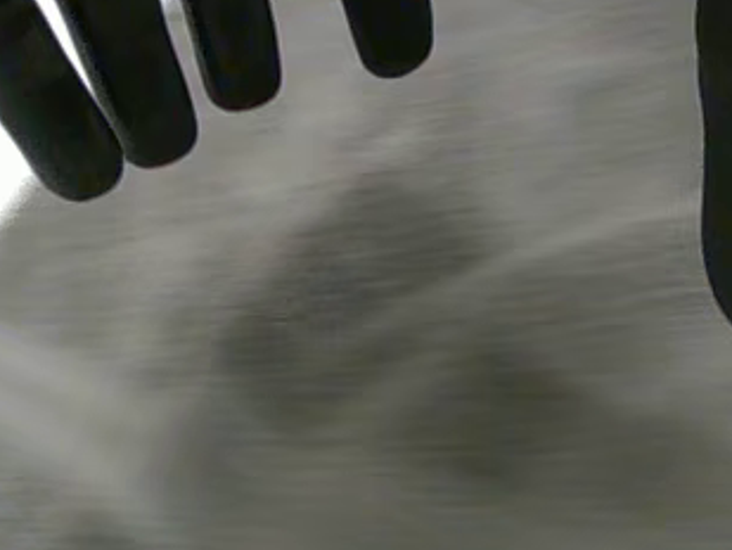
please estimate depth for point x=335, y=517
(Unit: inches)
8.5
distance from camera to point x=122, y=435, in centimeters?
27.0
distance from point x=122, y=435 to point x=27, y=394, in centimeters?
5.5
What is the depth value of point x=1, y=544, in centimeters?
26.4
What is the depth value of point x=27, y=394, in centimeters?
30.6
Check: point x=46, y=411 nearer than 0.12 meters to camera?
No
